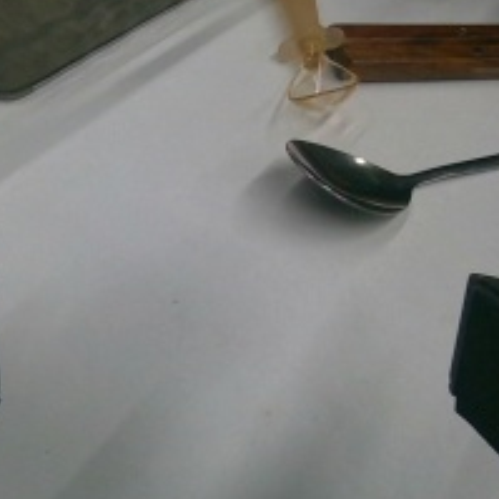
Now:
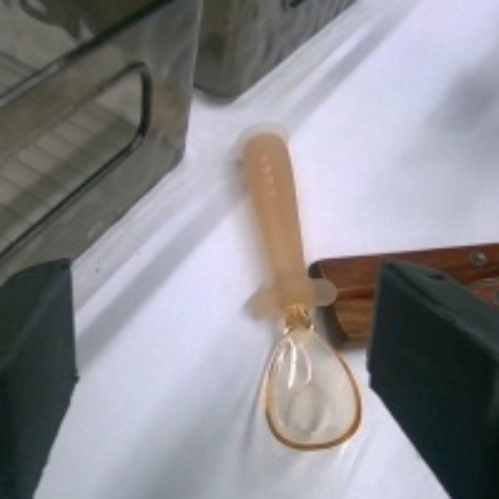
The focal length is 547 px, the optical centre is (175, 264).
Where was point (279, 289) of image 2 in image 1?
[299, 38]
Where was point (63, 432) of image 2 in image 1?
[134, 109]
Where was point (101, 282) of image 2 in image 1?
[161, 39]
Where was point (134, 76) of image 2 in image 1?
out of view
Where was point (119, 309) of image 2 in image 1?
[174, 53]
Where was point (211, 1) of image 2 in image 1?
out of view
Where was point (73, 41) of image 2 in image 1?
out of view
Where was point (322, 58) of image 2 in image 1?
out of view
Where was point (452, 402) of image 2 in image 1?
on the gripper
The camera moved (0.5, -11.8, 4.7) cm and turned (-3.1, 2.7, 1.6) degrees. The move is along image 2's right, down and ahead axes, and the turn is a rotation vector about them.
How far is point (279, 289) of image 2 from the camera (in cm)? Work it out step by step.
Match in image 1: (299, 38)
Lens distortion: small
With the camera's turn undone = (299, 38) rotated by (3.1, -2.7, -1.6) degrees = (268, 2)
Parallax in y = 2 - 289 = -287 px
Pixels from centre = 2 - 264 = -262 px
Depth = (focal length × move down - pixels from centre × move ahead) / parallax = (547 × (-11.8) - (-262) × 4.7) / (-287) = (-6454.6 - (-1231.4)) / (-287) = -5223.2 / (-287) = 18.2 cm
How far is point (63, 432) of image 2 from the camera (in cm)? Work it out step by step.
Match in image 1: (134, 109)
Lens distortion: small
With the camera's turn undone = (134, 109) rotated by (3.1, -2.7, -1.6) degrees = (102, 77)
Parallax in y = 77 - 432 = -355 px
Pixels from centre = 77 - 264 = -187 px
Depth = (focal length × move down - pixels from centre × move ahead) / parallax = (547 × (-11.8) - (-187) × 4.7) / (-355) = (-6454.6 - (-878.9)) / (-355) = -5575.7 / (-355) = 15.7 cm
